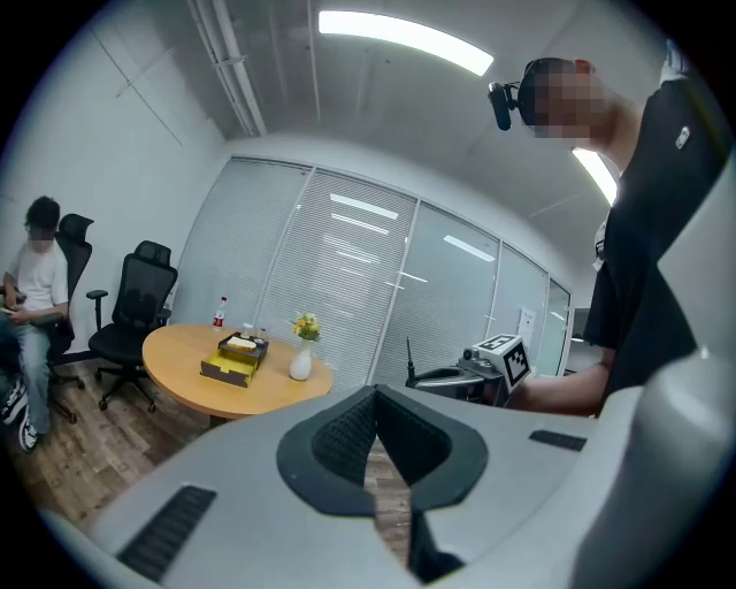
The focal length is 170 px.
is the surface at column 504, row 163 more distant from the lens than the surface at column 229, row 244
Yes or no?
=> Yes.
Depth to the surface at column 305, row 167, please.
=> Approx. 4.9 feet.
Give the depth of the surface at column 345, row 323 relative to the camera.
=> Approx. 4.8 feet.
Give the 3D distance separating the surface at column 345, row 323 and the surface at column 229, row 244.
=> Approx. 4.4 feet.
